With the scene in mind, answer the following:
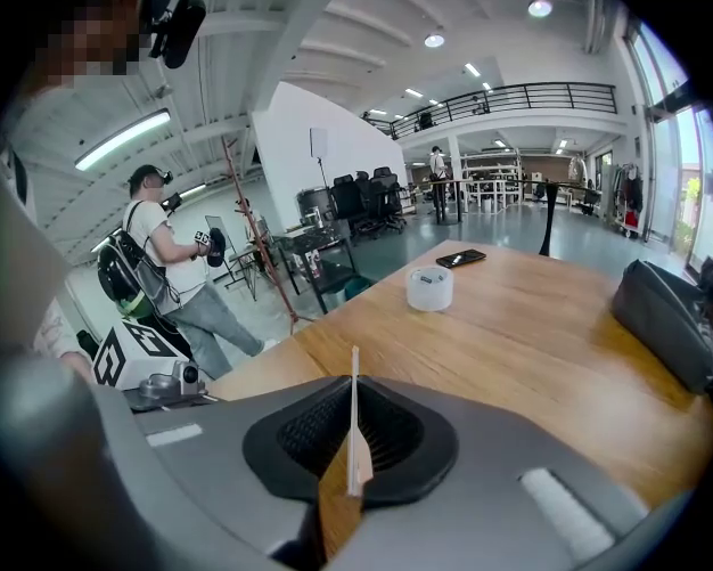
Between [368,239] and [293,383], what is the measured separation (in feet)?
8.942

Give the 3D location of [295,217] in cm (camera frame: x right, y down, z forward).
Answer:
(-94.5, -106.6, 250.0)

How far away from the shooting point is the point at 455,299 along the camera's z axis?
1.203 ft

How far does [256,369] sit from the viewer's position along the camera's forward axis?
1.016 feet

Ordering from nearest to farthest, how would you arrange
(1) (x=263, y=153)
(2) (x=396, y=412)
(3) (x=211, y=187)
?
1. (2) (x=396, y=412)
2. (1) (x=263, y=153)
3. (3) (x=211, y=187)

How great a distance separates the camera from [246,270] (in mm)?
3497

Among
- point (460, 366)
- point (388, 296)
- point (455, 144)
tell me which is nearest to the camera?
point (460, 366)

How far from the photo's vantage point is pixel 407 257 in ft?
5.999

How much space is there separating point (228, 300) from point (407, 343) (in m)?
3.629

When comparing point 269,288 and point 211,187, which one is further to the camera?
point 211,187

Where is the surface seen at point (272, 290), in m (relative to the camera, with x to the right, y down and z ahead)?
(-1.413, 0.073, 2.738)

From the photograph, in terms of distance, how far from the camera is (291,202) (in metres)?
2.402

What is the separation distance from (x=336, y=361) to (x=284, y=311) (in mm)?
1947

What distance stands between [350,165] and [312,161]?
83.1 centimetres

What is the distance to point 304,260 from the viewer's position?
52.60 inches

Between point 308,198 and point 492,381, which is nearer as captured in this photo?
point 492,381

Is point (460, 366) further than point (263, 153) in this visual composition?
No

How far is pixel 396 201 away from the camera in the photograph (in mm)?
2855

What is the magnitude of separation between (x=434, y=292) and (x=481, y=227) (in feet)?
9.208

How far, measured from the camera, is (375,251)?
223.3 centimetres

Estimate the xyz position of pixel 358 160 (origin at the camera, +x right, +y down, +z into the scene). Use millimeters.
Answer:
(36, -2530, 3046)

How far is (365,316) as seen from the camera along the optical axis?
1.297 feet

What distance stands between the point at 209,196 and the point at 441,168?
5.507 meters
